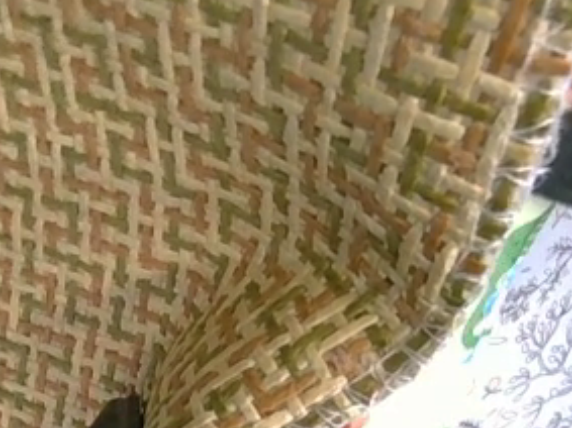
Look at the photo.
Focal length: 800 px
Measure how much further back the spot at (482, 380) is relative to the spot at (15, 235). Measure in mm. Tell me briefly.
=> The spot at (482, 380) is farther from the camera than the spot at (15, 235) by 222 millimetres.
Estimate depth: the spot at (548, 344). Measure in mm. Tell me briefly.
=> Measured from the camera, the spot at (548, 344) is 378 millimetres away.
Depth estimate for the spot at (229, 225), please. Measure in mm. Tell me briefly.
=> Looking through the camera, the spot at (229, 225) is about 118 millimetres away.
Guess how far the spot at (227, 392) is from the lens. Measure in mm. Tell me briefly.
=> The spot at (227, 392) has a depth from the camera of 102 millimetres.
